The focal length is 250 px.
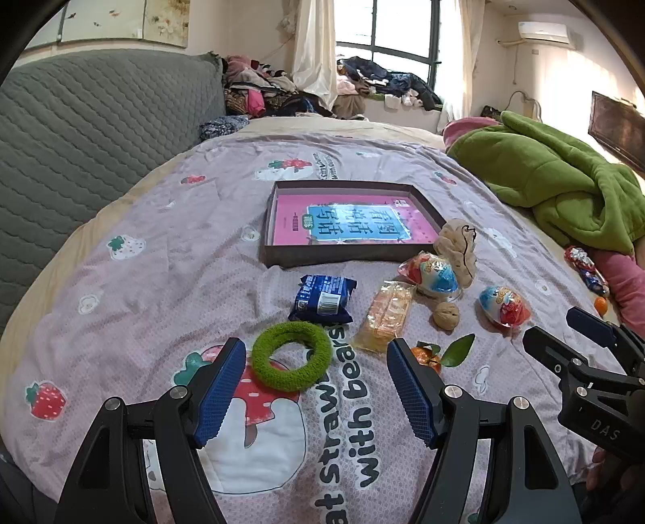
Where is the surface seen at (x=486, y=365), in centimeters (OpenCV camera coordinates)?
(16.9, 8.9, 19.8)

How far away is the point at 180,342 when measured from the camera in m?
0.224

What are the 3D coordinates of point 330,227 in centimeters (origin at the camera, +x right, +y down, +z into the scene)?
(2.0, -8.1, 40.6)

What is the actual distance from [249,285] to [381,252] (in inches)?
7.17

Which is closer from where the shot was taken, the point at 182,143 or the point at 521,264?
the point at 521,264

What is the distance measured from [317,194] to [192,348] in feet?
1.257

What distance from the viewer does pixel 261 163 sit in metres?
0.624

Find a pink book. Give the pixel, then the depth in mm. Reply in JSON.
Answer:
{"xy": [350, 222], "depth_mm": 420}

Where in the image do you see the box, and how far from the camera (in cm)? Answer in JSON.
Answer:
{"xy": [278, 258], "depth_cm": 33.0}

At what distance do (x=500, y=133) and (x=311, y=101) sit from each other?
1.834 metres

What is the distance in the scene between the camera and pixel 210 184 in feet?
1.723

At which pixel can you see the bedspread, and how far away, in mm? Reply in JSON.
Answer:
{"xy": [169, 258], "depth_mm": 329}

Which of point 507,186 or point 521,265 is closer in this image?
point 521,265

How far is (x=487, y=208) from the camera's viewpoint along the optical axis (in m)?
0.520

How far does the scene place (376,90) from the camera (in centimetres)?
219.3

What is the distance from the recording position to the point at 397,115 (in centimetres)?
233.9

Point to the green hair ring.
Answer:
(292,355)

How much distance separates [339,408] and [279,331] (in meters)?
0.095

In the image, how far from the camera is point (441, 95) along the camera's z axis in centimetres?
226.9

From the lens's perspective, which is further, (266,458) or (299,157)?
(299,157)

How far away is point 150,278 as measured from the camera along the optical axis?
0.295m
